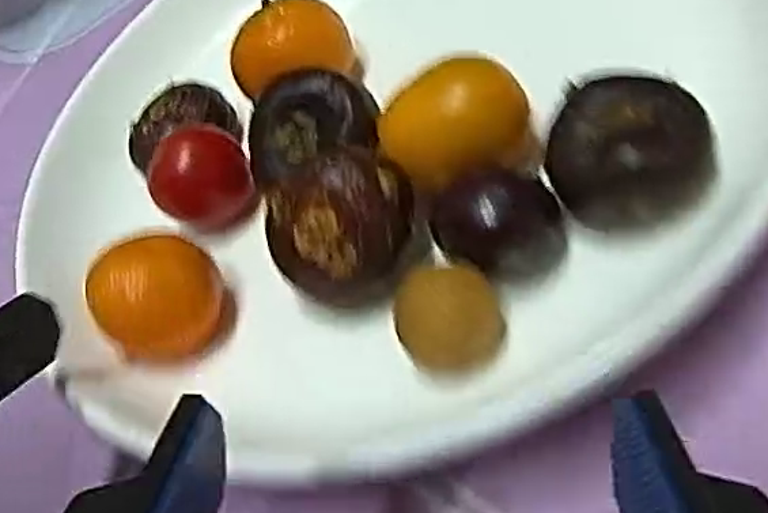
- Suppose someone mistakenly exchanged the positions of the small tan fruit located at (x=450, y=315) and the red tomato located at (x=201, y=176). Would the red tomato located at (x=201, y=176) end up on the right or left of the small tan fruit located at (x=450, y=315) from this camera's view?
= right
- If you tore the picture into two strips with a vertical tear separating the red tomato located at (x=201, y=176) from the small tan fruit located at (x=450, y=315), which strip would the small tan fruit located at (x=450, y=315) be on, the left or right strip?
= right
